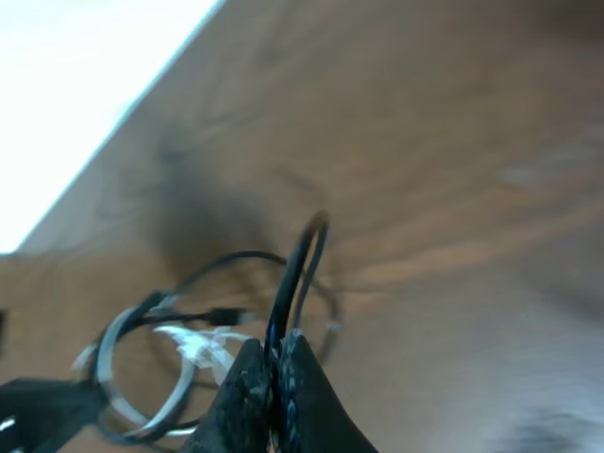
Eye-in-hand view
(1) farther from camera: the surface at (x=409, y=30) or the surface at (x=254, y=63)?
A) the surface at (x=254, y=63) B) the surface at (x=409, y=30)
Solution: A
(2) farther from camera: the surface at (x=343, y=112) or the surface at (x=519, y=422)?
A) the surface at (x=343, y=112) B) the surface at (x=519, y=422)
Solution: A
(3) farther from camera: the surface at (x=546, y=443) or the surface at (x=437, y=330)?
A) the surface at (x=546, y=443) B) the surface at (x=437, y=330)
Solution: B
